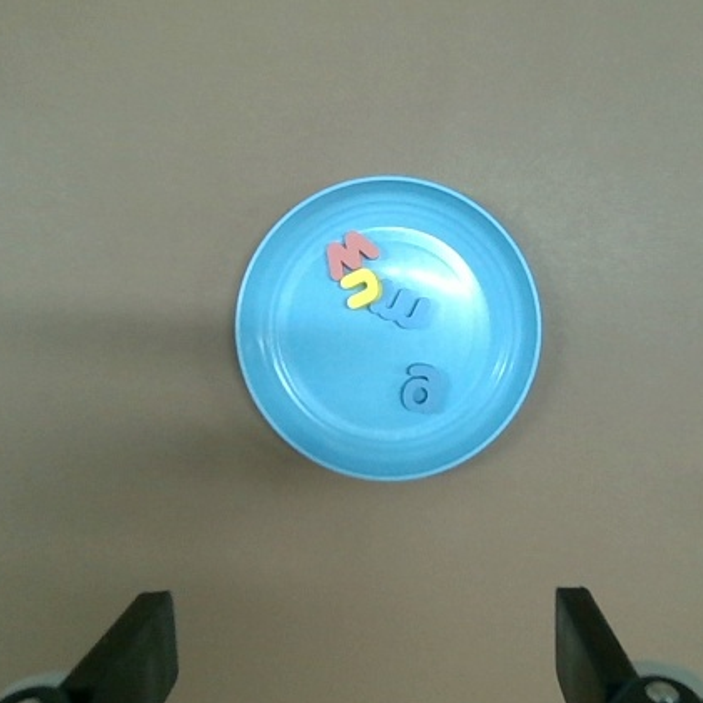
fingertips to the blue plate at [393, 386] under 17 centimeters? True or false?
false
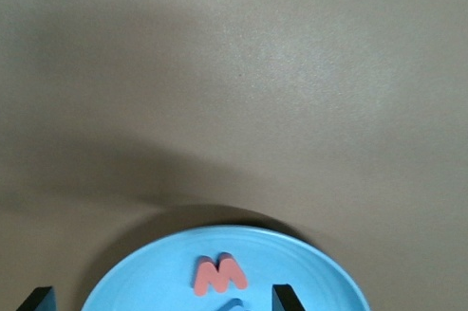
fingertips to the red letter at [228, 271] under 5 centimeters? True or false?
false
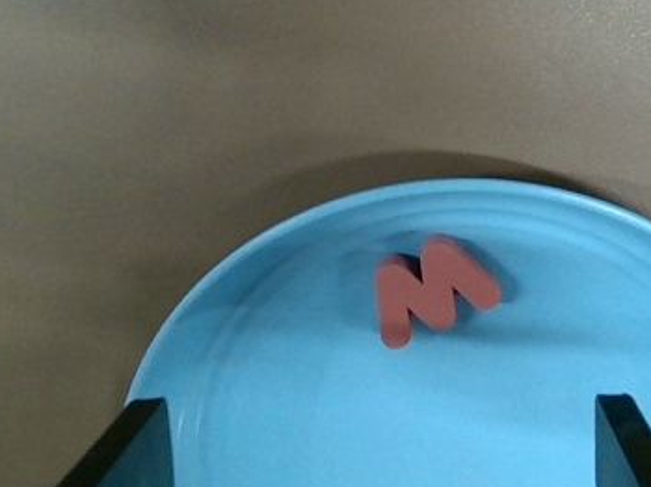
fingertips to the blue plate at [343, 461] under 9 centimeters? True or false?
true
